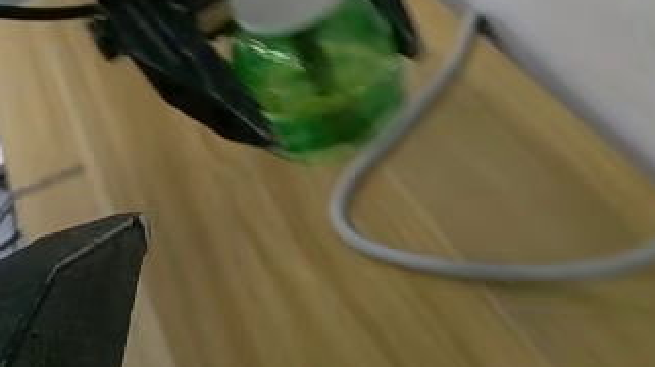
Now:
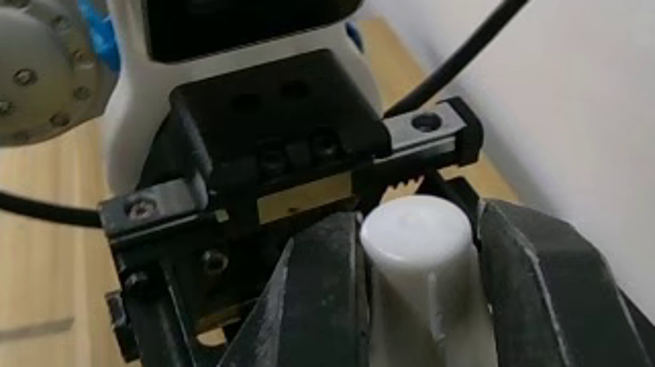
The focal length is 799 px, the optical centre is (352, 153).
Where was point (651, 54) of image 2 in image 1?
out of view
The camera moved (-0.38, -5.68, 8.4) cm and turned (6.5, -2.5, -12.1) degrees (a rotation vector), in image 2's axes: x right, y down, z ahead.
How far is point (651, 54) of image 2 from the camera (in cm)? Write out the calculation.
Match in image 1: out of view, so can't triangulate
Estimated depth ≈ 32.4 cm
